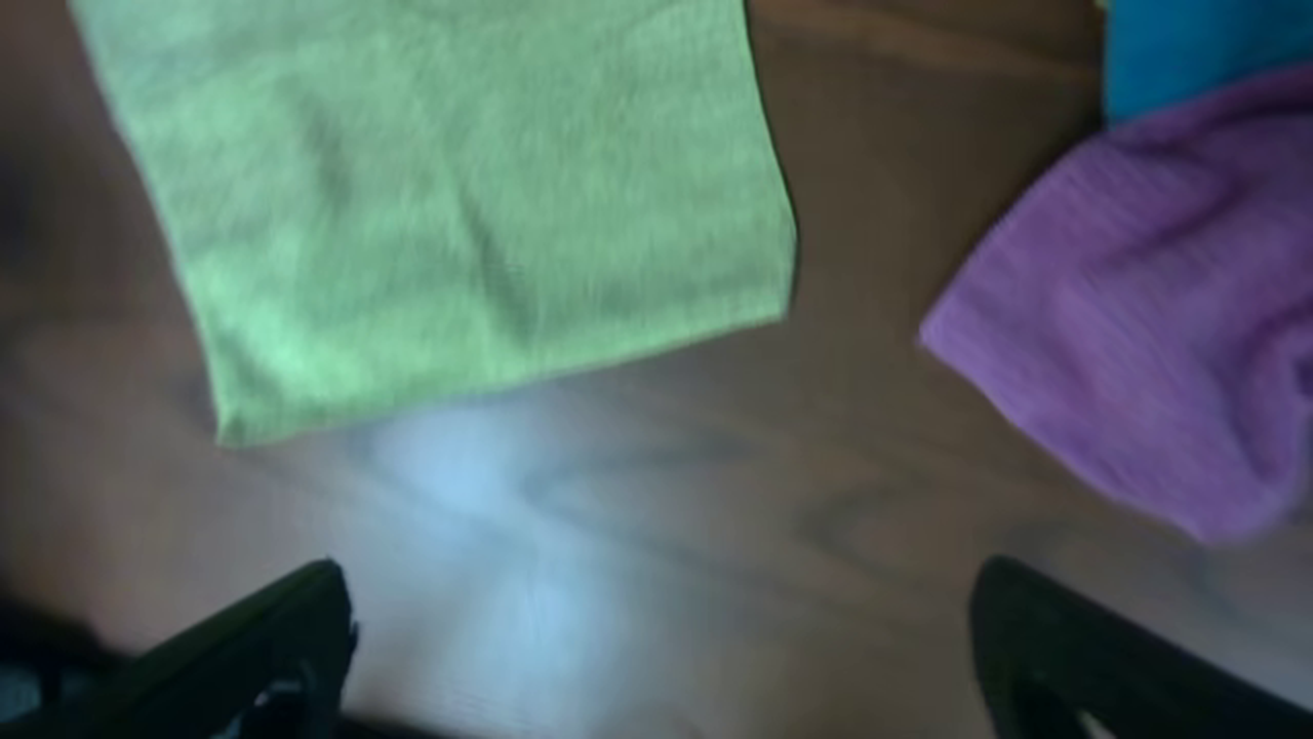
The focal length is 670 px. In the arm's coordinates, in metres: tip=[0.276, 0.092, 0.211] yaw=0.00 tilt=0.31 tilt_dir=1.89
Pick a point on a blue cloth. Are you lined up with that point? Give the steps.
Blue cloth: pixel (1186, 44)
Going straight down, the gripper lands at: (699, 376)
Gap right in the picture ≈ 0.179 m
Gap up in the picture ≈ 0.132 m
Picture right, in the arm's axes = (cos(yaw), sin(yaw)) = (cos(0.00), sin(0.00)) = (1.000, 0.000)
Picture up, in the arm's axes = (-sin(yaw), cos(yaw)) = (0.000, 1.000)
Move = gap right × picture right + gap up × picture up = 0.179 × (1.000, 0.000) + 0.132 × (0.000, 1.000) = (0.179, 0.132) m
Goal = tip + move = (0.276, 0.092) + (0.179, 0.132) = (0.455, 0.224) m
Length of the move = √(0.179² + 0.132²) = 0.222 m
Lined up (within 0.02 m)? 0.222 ≥ 0.02, so no
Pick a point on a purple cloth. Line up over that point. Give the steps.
Purple cloth: pixel (1119, 319)
Going straight down, the gripper lands at: (699, 376)
Gap right in the picture ≈ 0.162 m
Gap up in the picture ≈ 0.031 m
Picture right, in the arm's axes = (cos(yaw), sin(yaw)) = (cos(0.00), sin(0.00)) = (1.000, 0.000)
Picture up, in the arm's axes = (-sin(yaw), cos(yaw)) = (0.000, 1.000)
Move = gap right × picture right + gap up × picture up = 0.162 × (1.000, 0.000) + 0.031 × (0.000, 1.000) = (0.162, 0.031) m
Goal = tip + move = (0.276, 0.092) + (0.162, 0.031) = (0.438, 0.123) m
Length of the move = √(0.162² + 0.031²) = 0.165 m
Lined up before moving (within 0.02 m)? 0.165 ≥ 0.02, so no
